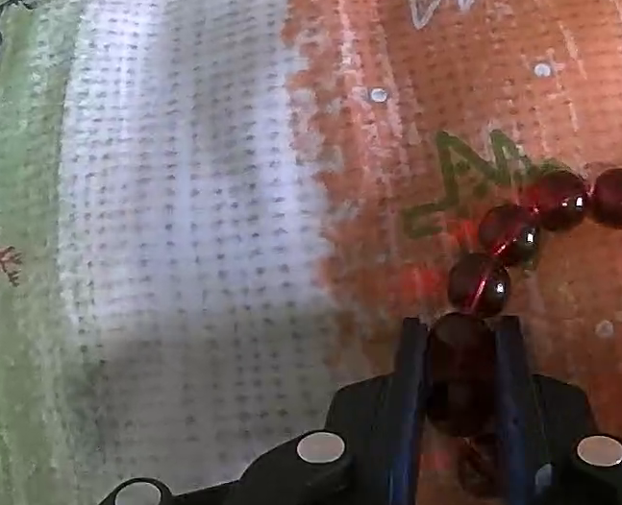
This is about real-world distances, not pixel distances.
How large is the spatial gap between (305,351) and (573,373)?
0.06 m

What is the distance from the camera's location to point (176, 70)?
14.7 cm

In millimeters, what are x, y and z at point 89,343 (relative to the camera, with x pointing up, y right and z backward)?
(-22, -53, -133)

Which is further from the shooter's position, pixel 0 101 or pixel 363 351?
pixel 0 101

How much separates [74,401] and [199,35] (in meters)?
0.10

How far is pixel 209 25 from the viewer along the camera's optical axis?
14.9 centimetres

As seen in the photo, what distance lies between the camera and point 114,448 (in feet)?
0.41

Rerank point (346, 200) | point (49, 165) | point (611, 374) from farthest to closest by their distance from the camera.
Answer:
point (49, 165) > point (346, 200) > point (611, 374)

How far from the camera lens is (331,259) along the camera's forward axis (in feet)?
0.41

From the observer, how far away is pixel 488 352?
4.35 inches

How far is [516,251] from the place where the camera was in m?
0.12

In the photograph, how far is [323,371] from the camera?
12.0 cm

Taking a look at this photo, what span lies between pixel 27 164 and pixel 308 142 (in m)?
0.08

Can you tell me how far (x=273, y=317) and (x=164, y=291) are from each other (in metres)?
0.03

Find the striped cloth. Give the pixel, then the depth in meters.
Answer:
(216, 100), 0.142 meters

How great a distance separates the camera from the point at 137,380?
128 mm

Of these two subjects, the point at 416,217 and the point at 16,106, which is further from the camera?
the point at 16,106

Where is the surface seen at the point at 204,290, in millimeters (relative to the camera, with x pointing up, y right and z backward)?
(-8, -24, -129)
